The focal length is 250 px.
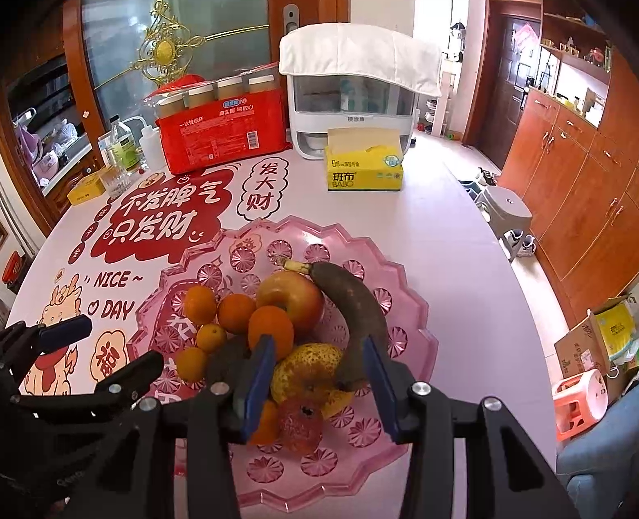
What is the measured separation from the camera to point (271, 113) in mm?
462

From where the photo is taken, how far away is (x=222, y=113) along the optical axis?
427 millimetres

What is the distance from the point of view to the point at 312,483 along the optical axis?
0.389ft

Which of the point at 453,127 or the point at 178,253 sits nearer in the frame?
the point at 178,253

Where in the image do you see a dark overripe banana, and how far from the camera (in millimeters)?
[355, 297], 214 millimeters

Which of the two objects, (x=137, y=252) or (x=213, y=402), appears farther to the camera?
(x=137, y=252)

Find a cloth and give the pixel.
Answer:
[359, 54]

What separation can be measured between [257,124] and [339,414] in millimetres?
531

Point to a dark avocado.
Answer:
(225, 362)

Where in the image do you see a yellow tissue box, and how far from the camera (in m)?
(364, 168), 0.389 m

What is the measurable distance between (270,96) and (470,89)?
2.948m

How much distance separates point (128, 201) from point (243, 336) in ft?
1.662

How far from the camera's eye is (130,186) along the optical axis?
505 millimetres

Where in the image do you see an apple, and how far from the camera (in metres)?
(292, 297), 0.213 metres

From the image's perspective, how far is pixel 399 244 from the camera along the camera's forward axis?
0.339 m

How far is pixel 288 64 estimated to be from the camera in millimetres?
319

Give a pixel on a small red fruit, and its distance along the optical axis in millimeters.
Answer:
(299, 426), 135 millimeters

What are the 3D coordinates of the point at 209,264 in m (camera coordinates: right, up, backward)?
(-0.120, -0.004, -0.255)

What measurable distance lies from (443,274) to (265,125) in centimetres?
45.1

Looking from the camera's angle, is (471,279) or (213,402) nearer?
(213,402)

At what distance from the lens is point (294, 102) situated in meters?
0.398

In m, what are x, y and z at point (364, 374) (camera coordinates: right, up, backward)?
(0.030, -0.077, -0.153)

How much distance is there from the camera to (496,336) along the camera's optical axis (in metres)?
0.240
